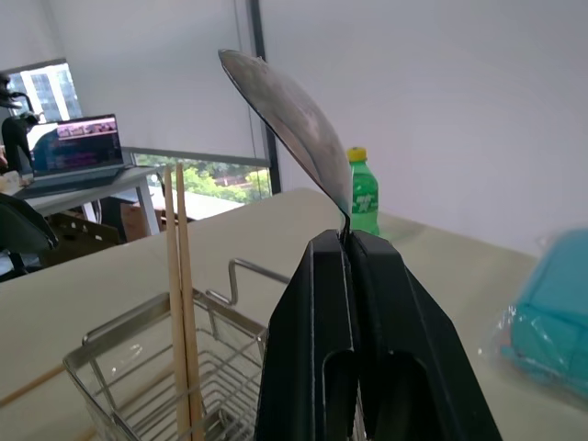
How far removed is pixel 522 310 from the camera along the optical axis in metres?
0.32

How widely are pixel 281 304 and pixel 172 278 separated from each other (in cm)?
19.1

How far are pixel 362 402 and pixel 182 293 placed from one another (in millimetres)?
197

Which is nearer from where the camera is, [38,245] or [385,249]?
[385,249]

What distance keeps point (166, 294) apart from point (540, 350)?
1.035ft

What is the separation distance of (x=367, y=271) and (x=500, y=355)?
355 mm

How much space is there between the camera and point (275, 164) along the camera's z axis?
125.8cm

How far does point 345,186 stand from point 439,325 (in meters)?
0.04

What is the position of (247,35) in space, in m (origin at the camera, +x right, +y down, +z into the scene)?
(-0.123, -0.549, 1.075)

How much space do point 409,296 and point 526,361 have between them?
13.47 inches

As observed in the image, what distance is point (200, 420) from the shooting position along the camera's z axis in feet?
0.73

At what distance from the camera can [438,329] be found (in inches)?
2.46

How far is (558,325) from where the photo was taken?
0.30 meters

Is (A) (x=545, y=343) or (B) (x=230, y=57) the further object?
(A) (x=545, y=343)

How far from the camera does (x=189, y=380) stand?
23.0 cm

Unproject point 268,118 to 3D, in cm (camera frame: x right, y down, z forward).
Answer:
(-0.5, -2.6, 9.3)

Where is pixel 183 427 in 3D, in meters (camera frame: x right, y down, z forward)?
(-0.065, 0.129, 0.219)

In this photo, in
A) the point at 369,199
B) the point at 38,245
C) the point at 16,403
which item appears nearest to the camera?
the point at 38,245

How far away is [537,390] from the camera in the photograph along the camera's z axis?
0.31 metres

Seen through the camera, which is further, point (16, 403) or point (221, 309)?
point (16, 403)

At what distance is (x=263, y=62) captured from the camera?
10.4 centimetres

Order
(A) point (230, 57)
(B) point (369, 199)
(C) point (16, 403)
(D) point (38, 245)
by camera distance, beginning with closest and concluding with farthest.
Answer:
(A) point (230, 57)
(D) point (38, 245)
(C) point (16, 403)
(B) point (369, 199)

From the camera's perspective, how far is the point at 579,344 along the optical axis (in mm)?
287
